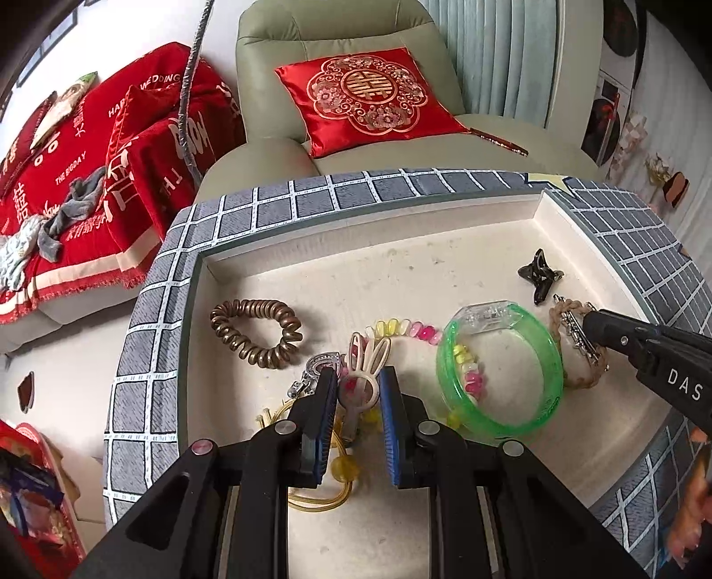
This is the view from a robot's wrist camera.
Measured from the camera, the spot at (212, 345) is 145 mm away.
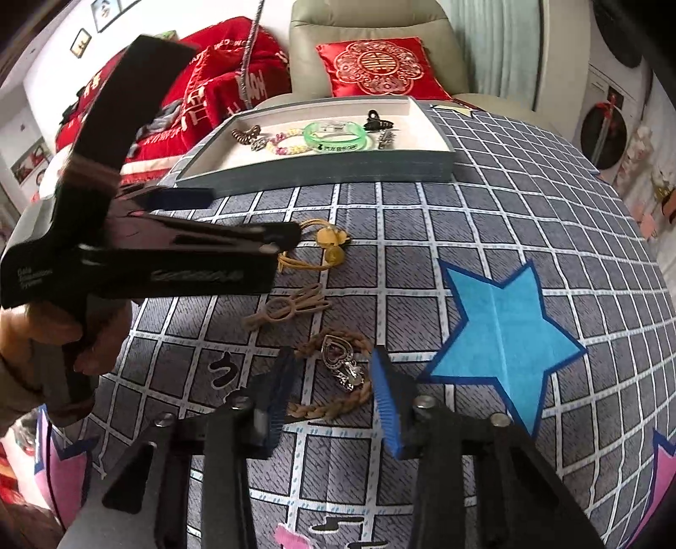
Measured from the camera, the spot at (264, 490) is 104 mm away.
